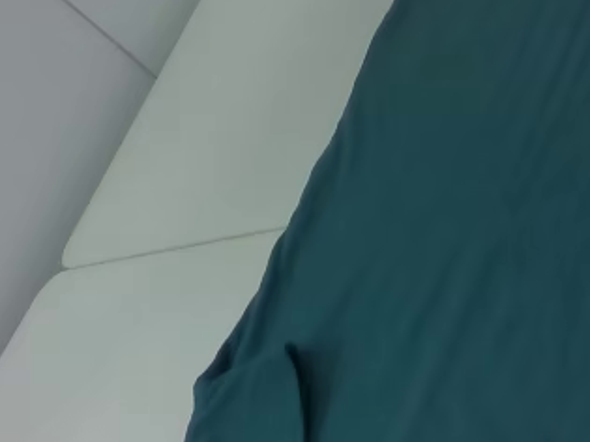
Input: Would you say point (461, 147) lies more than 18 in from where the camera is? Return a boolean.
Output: True
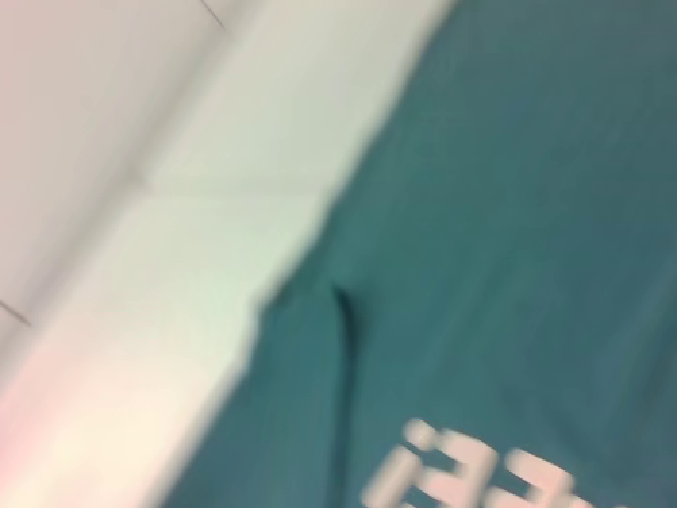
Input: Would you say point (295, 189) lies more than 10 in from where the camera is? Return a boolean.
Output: True
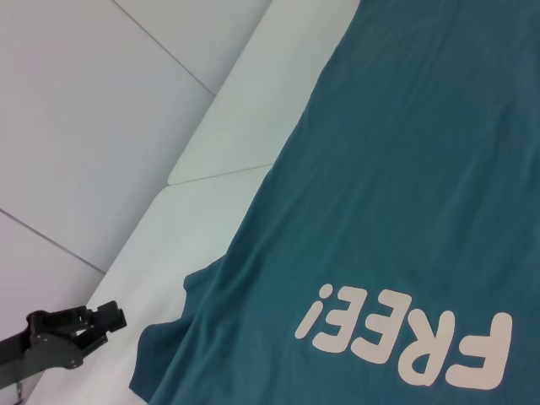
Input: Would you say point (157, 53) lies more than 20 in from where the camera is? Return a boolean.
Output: True
